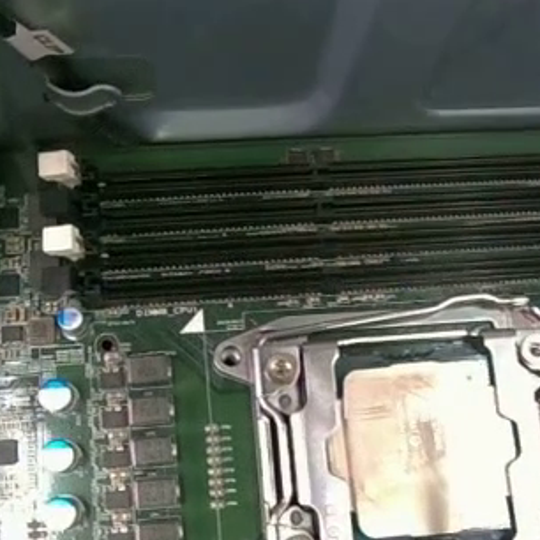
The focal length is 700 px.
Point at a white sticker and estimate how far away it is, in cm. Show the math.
Location: (36, 45)
Opposite edges: (9, 38), (71, 53)
Apparent size = √((71 - 9)² + (53 - 38)²) = 64 px
Physical size ≈ 1.3 cm
Distance from the camera = focal length · physical size / apparent size = 700 · 1.3 / 64 = 14.2 cm
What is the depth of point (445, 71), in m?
0.179
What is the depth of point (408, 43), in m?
0.166
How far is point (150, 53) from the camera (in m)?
0.166
